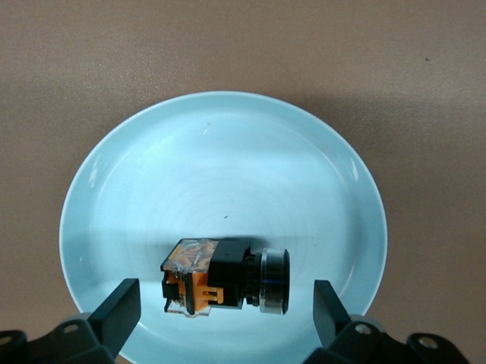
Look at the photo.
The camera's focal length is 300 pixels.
I need to point straight at the light blue plate at (x=206, y=164). How much left/right, how much up/down (inches)? Answer: 0.5 to the left, 2.9 up
How far away does the light blue plate at (x=206, y=164) sit from the point where this was shot (inches)? Answer: 6.7
